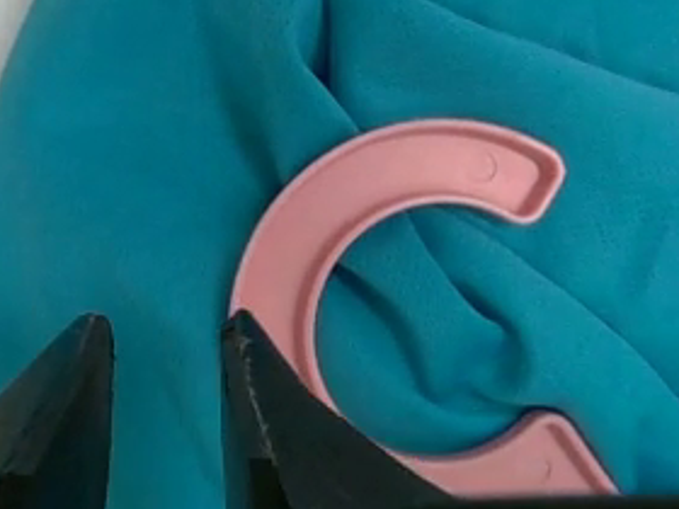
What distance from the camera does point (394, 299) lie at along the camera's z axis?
0.178 meters

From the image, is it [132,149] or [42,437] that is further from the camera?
[132,149]

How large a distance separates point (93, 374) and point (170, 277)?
0.225 feet

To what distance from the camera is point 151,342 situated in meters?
0.181

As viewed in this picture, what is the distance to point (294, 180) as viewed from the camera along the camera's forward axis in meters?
0.173

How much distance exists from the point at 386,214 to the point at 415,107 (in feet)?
0.071

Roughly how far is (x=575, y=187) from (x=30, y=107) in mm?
105

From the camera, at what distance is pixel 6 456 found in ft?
0.286

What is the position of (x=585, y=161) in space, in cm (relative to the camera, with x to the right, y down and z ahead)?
(4.5, -1.8, 18.5)

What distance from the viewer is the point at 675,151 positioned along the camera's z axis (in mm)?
190

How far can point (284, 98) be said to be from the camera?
0.177m

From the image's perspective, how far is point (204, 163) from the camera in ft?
0.600

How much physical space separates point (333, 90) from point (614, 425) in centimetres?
8.1

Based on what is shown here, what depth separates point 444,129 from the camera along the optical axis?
178mm

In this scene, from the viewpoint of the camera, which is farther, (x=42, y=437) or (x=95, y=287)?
(x=95, y=287)

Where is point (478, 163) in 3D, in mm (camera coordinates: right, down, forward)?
(25, -17, 181)

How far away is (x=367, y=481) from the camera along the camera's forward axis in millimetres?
85

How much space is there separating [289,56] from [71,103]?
0.044m

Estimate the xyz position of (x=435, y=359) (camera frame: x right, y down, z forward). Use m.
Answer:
(0.017, 0.019, 0.179)

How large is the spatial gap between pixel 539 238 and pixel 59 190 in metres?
0.092
